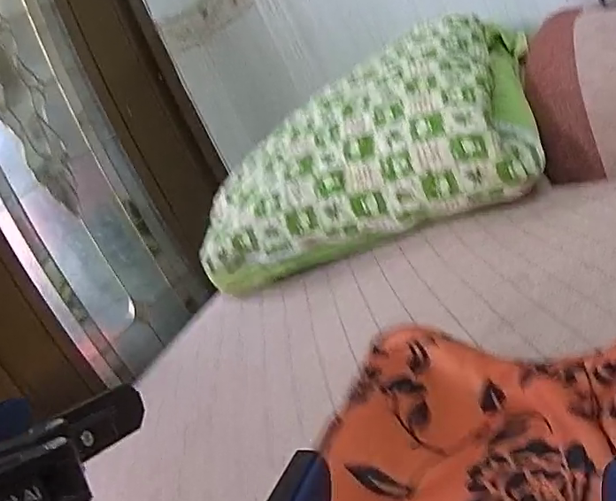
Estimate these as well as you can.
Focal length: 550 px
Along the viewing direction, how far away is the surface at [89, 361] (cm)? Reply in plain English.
The camera sees the surface at [89, 361] at a depth of 108.2 centimetres.
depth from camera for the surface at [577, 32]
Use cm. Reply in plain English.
In this image, the depth of the surface at [577, 32] is roughly 66.7 centimetres.
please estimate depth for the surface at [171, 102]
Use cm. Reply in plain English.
The surface at [171, 102] is at a depth of 133.1 centimetres.
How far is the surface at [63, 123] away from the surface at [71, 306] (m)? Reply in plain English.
Going straight from the surface at [63, 123] to the surface at [71, 306] covers 0.395 metres.
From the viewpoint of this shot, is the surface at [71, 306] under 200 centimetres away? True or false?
True
